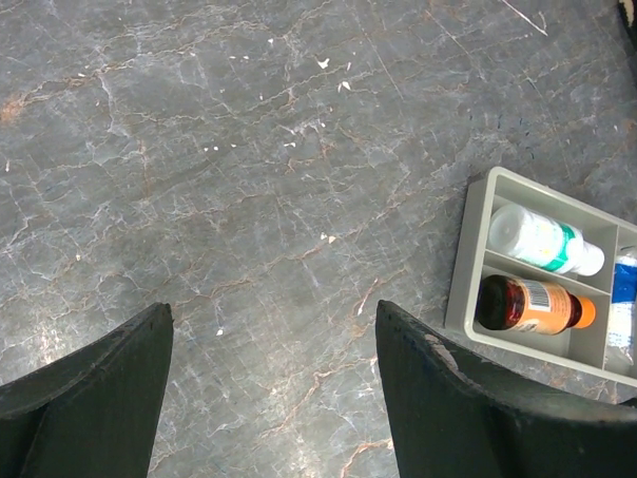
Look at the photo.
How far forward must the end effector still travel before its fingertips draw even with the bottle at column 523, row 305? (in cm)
11.1 centimetres
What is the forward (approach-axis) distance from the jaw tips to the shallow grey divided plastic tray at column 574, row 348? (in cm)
11.4 centimetres
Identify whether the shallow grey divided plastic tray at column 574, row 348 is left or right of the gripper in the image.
Right
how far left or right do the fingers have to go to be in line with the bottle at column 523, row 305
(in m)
0.192 metres right
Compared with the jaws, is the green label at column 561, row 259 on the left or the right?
Right
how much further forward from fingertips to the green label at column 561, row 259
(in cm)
15.2 centimetres
